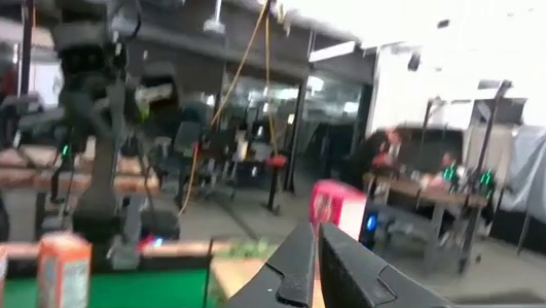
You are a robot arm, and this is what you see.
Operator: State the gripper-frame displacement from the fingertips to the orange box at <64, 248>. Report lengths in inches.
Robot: Should be 11.6 inches left, 6.5 inches down and 10.4 inches forward.
